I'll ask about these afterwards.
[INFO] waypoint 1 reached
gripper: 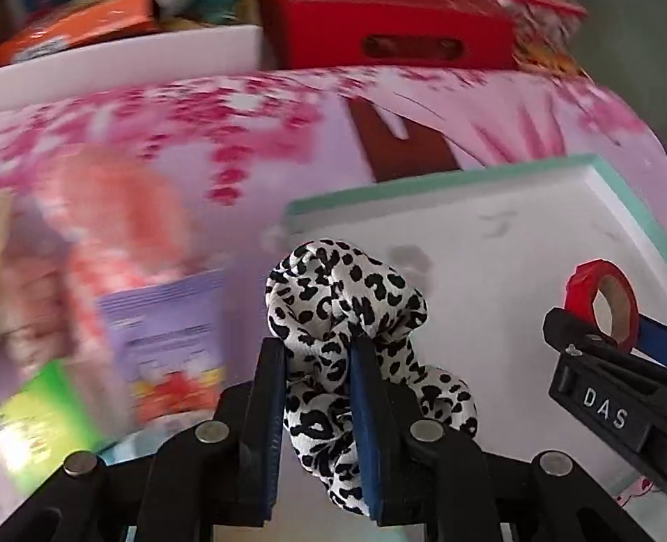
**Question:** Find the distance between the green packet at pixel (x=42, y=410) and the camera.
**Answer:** About 16 centimetres.

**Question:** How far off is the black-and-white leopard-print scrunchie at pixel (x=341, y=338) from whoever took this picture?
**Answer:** About 12 centimetres.

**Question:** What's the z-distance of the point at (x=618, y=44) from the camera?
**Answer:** About 87 centimetres.

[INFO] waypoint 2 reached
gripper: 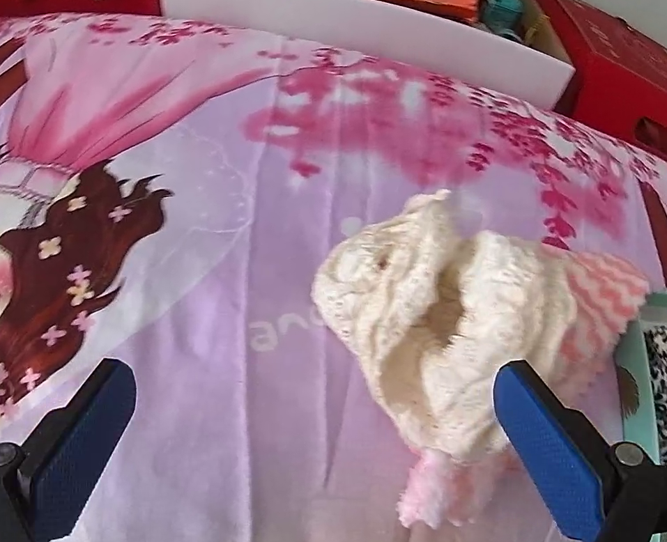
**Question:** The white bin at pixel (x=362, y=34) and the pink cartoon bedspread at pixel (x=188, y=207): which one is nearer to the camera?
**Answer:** The pink cartoon bedspread.

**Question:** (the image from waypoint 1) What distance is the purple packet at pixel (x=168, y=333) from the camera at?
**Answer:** About 19 centimetres.

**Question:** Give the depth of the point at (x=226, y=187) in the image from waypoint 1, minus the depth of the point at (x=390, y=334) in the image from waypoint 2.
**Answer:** 14 centimetres.

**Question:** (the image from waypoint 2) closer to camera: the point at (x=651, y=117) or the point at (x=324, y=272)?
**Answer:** The point at (x=324, y=272).

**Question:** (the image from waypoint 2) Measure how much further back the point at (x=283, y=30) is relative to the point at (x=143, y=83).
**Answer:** About 8 centimetres.

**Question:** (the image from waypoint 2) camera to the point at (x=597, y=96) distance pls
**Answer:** About 39 centimetres.

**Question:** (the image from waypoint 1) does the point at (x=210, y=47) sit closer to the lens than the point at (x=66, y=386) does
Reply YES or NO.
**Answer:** NO.

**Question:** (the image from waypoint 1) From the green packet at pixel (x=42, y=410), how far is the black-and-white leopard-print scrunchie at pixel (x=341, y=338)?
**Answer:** About 15 centimetres.

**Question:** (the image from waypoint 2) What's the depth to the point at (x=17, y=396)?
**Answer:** About 15 centimetres.

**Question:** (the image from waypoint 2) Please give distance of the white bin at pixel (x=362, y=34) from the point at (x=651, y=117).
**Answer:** About 37 centimetres.

